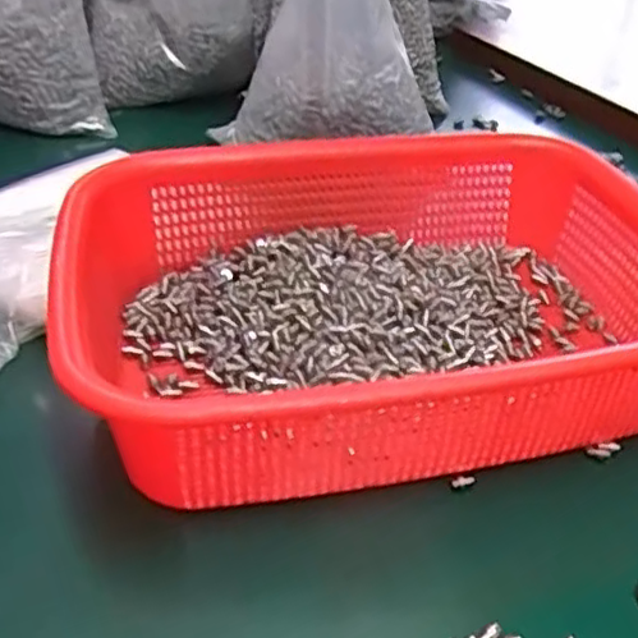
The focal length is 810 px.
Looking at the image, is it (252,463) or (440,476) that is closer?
(252,463)

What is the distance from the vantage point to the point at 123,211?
0.425 m

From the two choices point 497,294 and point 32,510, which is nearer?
point 32,510

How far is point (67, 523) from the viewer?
0.354 metres

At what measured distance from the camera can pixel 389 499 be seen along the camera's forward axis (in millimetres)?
342

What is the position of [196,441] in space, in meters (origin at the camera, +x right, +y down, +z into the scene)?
(-0.042, 0.042, 0.289)

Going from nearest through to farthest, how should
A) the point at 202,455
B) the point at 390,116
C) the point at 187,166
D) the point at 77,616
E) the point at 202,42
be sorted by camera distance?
1. the point at 202,455
2. the point at 77,616
3. the point at 187,166
4. the point at 390,116
5. the point at 202,42

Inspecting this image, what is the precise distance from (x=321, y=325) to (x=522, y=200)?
0.156 m

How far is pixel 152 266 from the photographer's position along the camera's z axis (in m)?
0.450

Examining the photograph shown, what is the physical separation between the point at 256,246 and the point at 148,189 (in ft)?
0.209

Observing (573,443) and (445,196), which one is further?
(445,196)

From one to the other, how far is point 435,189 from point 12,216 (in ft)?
0.831

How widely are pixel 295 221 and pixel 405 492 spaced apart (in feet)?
0.598

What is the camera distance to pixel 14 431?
1.206 feet

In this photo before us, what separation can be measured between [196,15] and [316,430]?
1.447ft

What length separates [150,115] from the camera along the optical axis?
0.683 m

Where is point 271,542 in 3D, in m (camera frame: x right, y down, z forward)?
(-0.019, 0.092, 0.341)

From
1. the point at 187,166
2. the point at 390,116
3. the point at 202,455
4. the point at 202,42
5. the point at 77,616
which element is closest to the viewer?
the point at 202,455

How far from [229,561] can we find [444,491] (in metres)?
0.093

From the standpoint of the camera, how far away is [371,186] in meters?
0.460

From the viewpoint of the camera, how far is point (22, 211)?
1.652 ft

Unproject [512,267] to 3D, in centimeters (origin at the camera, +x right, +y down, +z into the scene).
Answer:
(11.3, -3.0, 46.9)

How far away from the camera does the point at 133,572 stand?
34.4 cm
